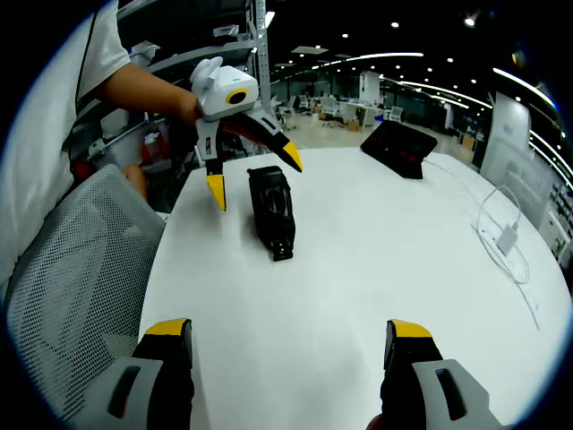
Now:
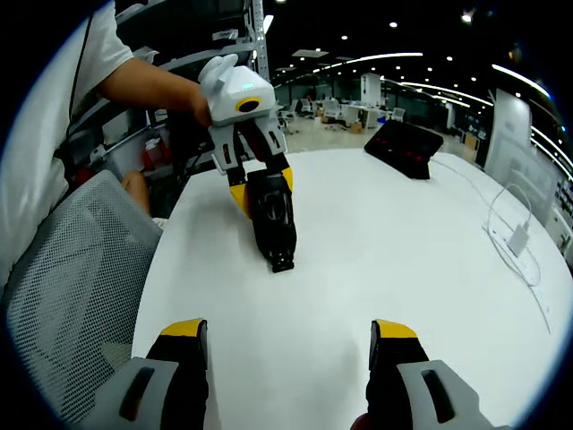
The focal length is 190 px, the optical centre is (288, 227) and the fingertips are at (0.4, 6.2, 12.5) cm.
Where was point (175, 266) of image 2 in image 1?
[180, 257]
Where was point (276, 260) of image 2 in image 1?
[277, 249]
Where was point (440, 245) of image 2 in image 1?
[431, 241]
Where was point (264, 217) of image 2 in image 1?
[266, 210]
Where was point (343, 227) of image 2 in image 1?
[339, 221]
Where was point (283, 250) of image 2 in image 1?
[284, 240]
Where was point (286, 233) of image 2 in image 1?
[286, 223]
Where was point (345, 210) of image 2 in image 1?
[341, 206]
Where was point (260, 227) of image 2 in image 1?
[260, 218]
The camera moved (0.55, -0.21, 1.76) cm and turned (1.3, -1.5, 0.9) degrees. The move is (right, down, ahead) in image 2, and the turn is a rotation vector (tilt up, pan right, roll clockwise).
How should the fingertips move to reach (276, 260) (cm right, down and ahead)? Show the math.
In image 1: (277, 249)
Lens distortion: small
Without the rotation = (277, 249) rotated by (-1.3, 1.5, -0.9) degrees = (282, 253)
Disparity in y = 253 − 260 = -7 px, too small to triangulate
Depth ≈ 20.6 cm
Right of the camera = (x − centre x) × depth / focal length = (276 − 288) × 20.6 / 190 = -1.3 cm
Down from the camera = (y − centre y) × depth / focal length = (260 − 227) × 20.6 / 190 = 3.6 cm
From the fingertips = (right, down, depth) − fingertips = (-1.3, 3.6, 20.6) − (0.4, 6.2, 12.5) = (-1.7, -2.6, 8.1) cm
If I closed now, would that point be between the fingertips? no
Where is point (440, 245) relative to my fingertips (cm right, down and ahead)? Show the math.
In image 1: (431, 241)
Lens distortion: too large to triangulate
Depth ≈ 20.3 cm
Right of the camera ≈ 21.4 cm
Down from the camera ≈ 2.5 cm
From the fingertips = (right, down, depth) − fingertips = (21.4, 2.5, 20.3) − (0.4, 6.2, 12.5) = (21.0, -3.7, 7.8) cm
If I closed now, would that point be between the fingertips? no
